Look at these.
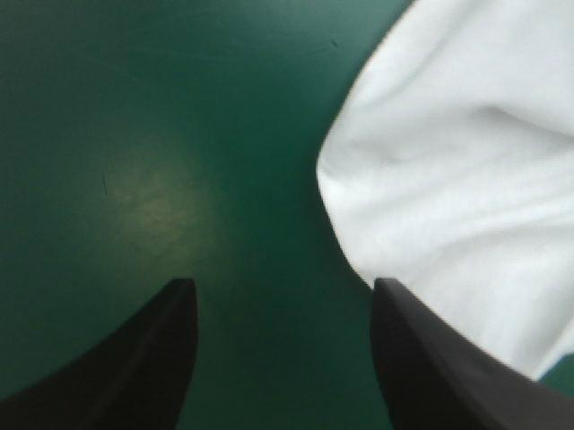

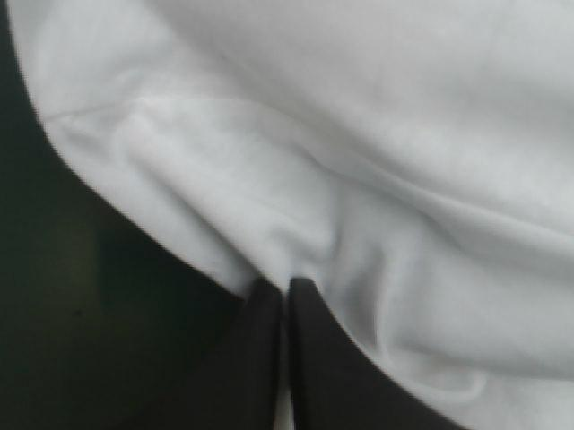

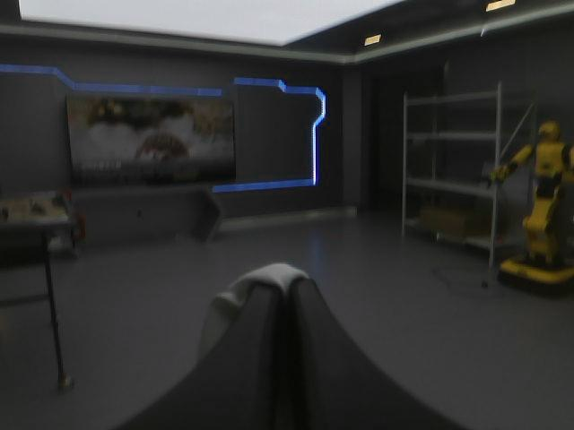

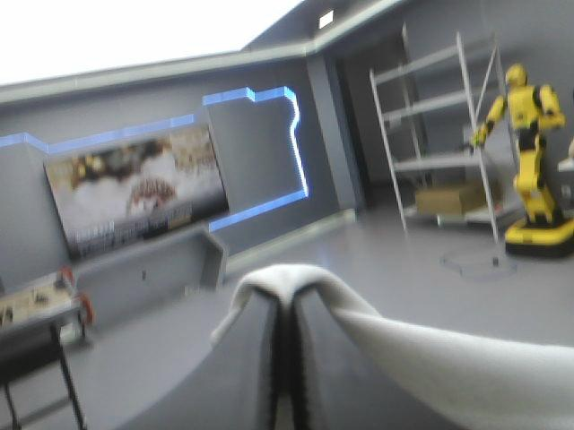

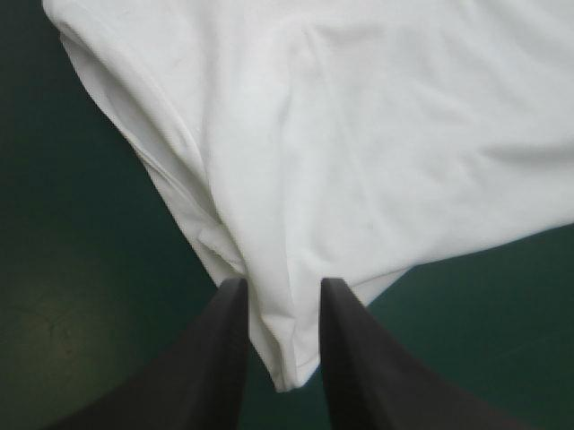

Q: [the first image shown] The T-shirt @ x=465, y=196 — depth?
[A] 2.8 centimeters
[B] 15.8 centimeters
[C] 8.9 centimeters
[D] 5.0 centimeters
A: [B] 15.8 centimeters
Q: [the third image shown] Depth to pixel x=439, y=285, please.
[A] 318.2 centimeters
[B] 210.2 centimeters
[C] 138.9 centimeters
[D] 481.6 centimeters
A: [A] 318.2 centimeters
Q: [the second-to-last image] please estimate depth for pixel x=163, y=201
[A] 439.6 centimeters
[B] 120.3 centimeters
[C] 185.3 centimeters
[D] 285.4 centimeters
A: [A] 439.6 centimeters
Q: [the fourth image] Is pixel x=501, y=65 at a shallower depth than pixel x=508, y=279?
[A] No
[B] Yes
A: [A] No
